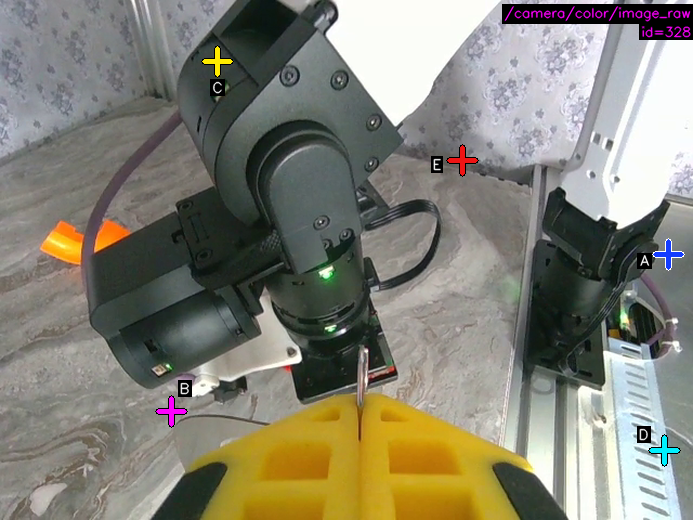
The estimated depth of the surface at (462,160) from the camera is 0.733 metres.
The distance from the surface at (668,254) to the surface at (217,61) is 0.592 metres.
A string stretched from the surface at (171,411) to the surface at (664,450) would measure 0.400 metres.
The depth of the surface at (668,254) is 0.533 metres.
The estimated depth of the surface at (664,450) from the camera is 0.341 metres.
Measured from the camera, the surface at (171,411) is 0.340 metres away.
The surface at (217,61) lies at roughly 0.155 metres from the camera.
